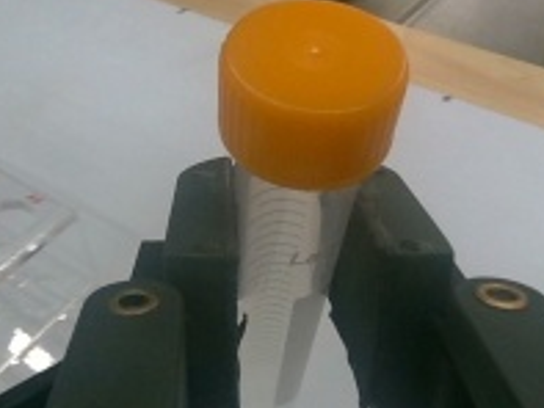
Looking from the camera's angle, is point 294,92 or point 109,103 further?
point 109,103

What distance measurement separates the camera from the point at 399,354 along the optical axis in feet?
0.253

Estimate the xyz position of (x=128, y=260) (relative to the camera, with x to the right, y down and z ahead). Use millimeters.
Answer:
(-65, 26, 267)

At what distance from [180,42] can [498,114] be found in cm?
20.5

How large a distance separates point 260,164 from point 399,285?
2.3cm

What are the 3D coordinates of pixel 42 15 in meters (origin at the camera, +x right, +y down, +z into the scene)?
(-0.165, -0.136, 0.424)

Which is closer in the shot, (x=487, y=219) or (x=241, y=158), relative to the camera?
(x=241, y=158)

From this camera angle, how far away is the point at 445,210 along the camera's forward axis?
0.967 ft

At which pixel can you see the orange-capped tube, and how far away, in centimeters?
(296,177), 6.2 centimeters

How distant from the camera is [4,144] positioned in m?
0.322

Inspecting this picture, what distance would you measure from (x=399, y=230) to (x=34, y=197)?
15.3 cm

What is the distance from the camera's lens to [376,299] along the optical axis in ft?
0.242

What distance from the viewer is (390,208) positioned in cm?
8.1

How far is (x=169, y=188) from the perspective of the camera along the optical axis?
11.87 inches

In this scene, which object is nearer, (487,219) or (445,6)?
(487,219)

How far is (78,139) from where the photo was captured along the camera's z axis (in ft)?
1.070

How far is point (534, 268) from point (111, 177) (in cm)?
20.6

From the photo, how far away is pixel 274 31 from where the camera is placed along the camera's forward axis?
0.061 m
